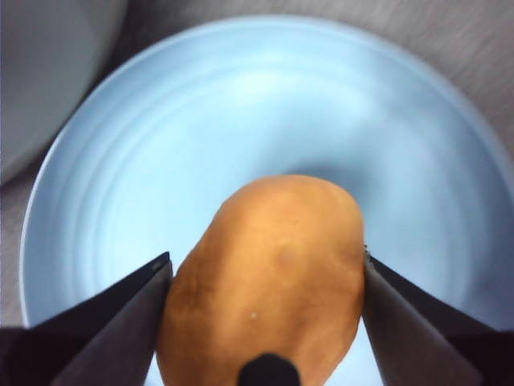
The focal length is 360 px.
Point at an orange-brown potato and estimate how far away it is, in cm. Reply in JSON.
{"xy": [270, 281], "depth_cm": 9.1}
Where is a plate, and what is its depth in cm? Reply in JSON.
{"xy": [236, 100], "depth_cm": 17.0}
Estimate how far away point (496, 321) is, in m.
0.14
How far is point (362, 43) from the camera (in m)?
0.15
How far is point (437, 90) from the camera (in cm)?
14.7
